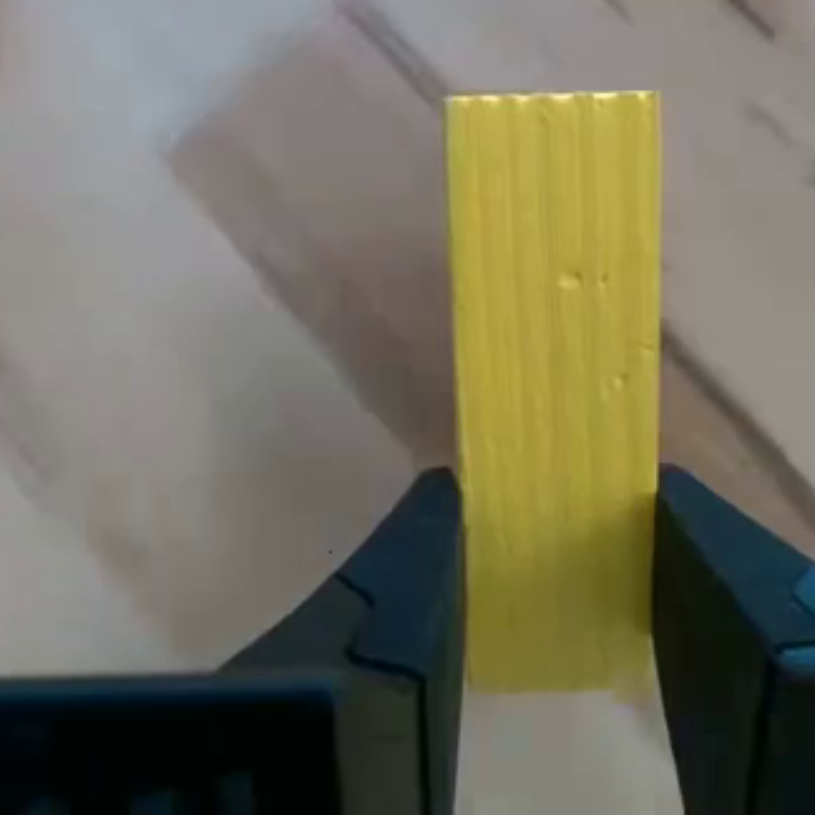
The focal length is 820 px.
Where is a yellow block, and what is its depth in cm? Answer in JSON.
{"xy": [549, 152], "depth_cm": 8.8}
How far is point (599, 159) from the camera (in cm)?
8.8
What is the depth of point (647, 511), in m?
0.093
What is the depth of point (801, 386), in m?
0.121
